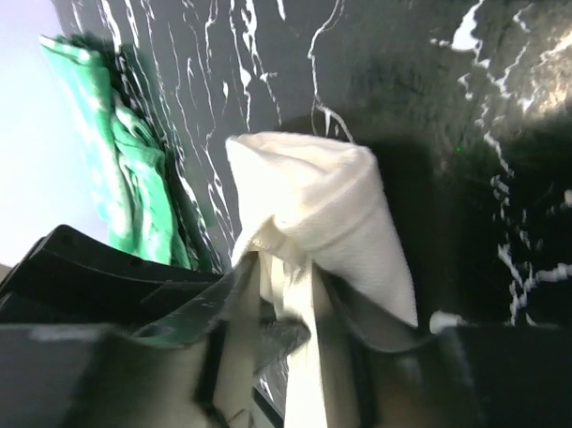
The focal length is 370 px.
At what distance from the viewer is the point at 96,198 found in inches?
21.10

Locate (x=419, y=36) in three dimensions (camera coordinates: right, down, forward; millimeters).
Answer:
(32, -42, 87)

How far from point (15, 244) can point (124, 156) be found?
0.376 m

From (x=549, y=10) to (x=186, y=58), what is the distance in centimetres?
17.2

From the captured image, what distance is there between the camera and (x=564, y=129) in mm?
70

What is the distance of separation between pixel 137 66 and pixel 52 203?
1.325 feet

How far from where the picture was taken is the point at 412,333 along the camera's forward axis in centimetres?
7.4

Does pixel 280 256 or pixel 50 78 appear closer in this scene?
pixel 280 256

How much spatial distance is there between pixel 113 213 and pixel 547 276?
368 mm

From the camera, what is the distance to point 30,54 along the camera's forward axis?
1.590 ft

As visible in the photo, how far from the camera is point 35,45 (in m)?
0.484

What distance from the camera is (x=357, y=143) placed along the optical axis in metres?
0.117

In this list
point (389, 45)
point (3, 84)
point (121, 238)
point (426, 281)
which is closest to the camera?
point (389, 45)

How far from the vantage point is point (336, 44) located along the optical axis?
0.109 metres

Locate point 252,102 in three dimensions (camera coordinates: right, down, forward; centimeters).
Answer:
(-1.4, -4.8, 15.9)

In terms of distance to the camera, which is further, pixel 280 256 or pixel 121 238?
pixel 121 238

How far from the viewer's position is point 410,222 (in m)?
0.111

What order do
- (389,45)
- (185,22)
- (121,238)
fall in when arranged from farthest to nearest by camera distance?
(121,238), (185,22), (389,45)

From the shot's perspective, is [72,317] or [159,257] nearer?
[72,317]

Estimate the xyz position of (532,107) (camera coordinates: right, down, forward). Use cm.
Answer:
(5.0, -2.2, 7.3)

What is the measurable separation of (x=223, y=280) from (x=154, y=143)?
222mm

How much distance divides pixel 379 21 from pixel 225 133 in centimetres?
11.2

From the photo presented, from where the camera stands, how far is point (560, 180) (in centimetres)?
7.4
